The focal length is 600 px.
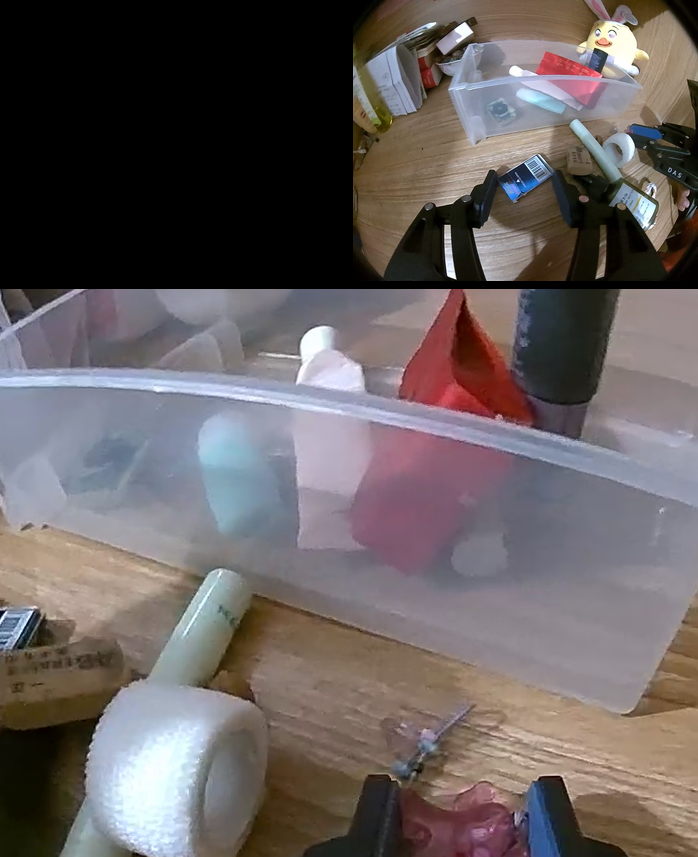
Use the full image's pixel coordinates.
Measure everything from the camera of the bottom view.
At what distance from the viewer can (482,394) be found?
0.143m

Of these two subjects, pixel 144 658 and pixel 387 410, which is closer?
pixel 387 410

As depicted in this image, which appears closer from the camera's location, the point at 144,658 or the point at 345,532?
the point at 345,532

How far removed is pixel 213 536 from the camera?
17.0 cm

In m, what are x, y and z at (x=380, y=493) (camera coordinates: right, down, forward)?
(0.006, -0.017, 0.124)

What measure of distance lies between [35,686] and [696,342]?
256 millimetres

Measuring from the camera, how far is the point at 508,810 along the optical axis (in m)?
0.122

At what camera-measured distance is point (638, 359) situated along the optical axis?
21.5cm

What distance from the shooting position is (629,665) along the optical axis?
12.4 cm

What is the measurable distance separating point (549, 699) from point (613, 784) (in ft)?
0.092

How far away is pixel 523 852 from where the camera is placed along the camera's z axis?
0.374ft

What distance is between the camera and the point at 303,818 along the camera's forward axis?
130 mm

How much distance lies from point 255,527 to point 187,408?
0.038m

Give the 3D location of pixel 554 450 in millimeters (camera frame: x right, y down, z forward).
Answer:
(34, -21, 95)

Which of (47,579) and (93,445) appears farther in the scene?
(47,579)

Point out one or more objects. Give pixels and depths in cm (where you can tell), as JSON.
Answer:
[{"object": "pale green tube", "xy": [199, 636], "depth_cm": 15.7}, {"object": "clear plastic bin", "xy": [372, 587]}, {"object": "white tape roll", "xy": [179, 776], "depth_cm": 10.5}, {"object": "pink crumpled hair clip", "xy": [464, 839], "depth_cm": 11.5}, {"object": "cork-coloured eraser", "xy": [59, 680], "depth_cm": 14.5}]

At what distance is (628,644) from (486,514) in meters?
0.044

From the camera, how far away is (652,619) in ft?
0.363
